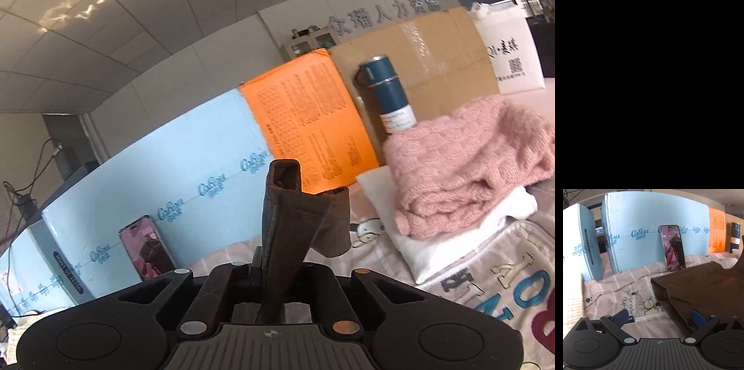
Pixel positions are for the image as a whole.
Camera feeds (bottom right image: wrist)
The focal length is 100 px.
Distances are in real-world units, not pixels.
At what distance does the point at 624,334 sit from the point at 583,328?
4.2 cm

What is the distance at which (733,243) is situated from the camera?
49.6 cm

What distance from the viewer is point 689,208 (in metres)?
0.32

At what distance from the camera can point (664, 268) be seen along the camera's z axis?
0.32 metres

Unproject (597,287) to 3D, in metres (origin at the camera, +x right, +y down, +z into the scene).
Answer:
(-0.148, 0.018, 0.247)

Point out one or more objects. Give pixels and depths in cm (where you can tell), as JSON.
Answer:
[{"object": "phone", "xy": [673, 247], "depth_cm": 31.8}, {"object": "printed bedsheet", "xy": [620, 294], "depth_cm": 23.5}, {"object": "dark brown garment", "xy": [713, 289]}]

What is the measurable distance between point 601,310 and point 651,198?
0.33 metres

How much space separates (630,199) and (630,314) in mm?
289

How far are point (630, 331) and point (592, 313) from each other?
0.10 meters

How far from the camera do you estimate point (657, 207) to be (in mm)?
267

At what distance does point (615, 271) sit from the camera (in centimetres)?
30.5

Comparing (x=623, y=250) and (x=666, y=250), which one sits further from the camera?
(x=666, y=250)

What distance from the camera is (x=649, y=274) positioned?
0.29m

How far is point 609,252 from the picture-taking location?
0.34m

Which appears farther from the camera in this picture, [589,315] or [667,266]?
[667,266]

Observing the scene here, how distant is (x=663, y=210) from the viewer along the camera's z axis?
0.914 ft

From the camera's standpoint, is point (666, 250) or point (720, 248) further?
point (720, 248)

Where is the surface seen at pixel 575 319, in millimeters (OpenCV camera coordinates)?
(-158, 76, 152)
